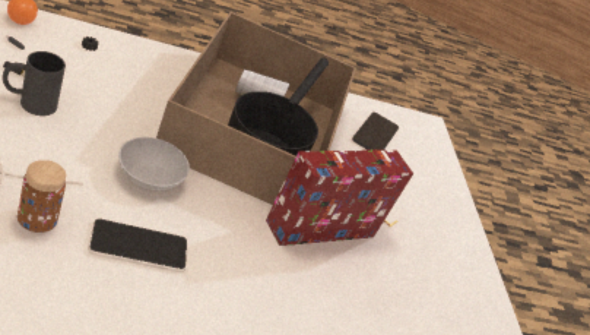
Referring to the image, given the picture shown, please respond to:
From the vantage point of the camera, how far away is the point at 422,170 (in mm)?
1661

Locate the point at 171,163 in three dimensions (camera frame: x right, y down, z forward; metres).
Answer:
(-0.225, -0.008, 1.351)

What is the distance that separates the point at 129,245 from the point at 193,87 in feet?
1.51

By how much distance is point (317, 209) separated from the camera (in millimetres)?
1282

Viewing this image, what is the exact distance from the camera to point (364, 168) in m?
1.28

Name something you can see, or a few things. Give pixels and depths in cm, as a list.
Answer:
- box (338, 195): 127.7 cm
- phone (138, 245): 118.3 cm
- jar (41, 196): 108.2 cm
- mug (38, 84): 129.4 cm

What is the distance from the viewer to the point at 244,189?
1.38 metres

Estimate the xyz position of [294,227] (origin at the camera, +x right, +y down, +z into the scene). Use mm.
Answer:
(-2, 103, 1291)

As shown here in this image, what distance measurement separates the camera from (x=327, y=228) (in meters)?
1.34

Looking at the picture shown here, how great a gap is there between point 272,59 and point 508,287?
138.0cm

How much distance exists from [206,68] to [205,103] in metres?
0.10

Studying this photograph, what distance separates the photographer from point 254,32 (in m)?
1.64

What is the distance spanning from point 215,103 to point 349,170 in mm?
420

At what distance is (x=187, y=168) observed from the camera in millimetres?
1321

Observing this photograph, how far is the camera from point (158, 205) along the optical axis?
1279mm

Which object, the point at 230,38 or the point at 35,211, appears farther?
the point at 230,38
